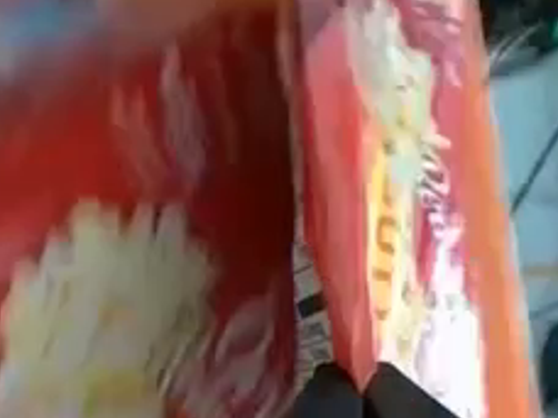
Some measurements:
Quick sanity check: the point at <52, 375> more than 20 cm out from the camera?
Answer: no
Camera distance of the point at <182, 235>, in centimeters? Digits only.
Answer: 13.7
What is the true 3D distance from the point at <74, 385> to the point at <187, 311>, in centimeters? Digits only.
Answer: 2.2
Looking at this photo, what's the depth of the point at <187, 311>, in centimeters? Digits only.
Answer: 13.3
